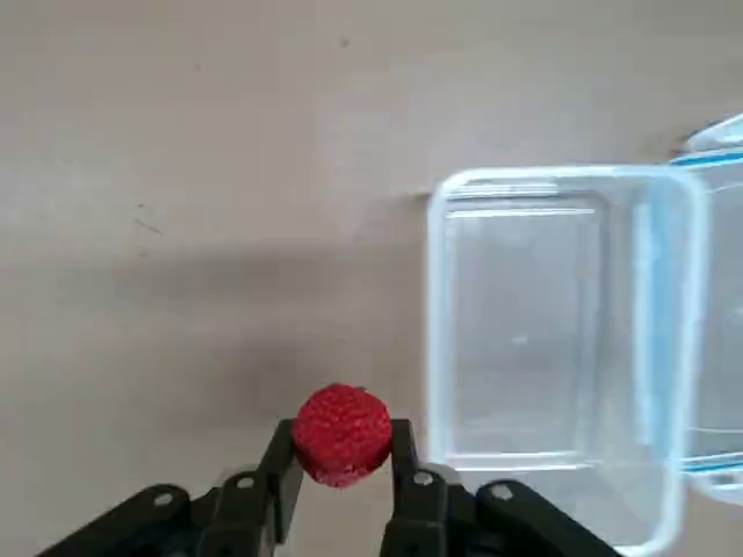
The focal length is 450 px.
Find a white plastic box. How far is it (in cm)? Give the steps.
Position in the image: (565, 272)
Endpoints: (429, 357), (696, 361)
Span in pixels = sqrt((696 - 429)^2 + (361 - 357)^2) = 267 px
Real span: about 17.0 cm
Distance = focal length * real span / span in pixels = 450 * 17.0 / 267 = 28.7 cm
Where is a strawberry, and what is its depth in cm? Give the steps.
Position in the image: (341, 432)
Endpoints: (298, 457), (386, 409)
Span in pixels = sqrt((386 - 298)^2 + (457 - 409)^2) = 100 px
Real span: about 3.0 cm
Distance = focal length * real span / span in pixels = 450 * 3.0 / 100 = 13.5 cm
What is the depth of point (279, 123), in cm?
26.2
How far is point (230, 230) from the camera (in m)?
0.27
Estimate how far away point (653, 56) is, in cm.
25.6
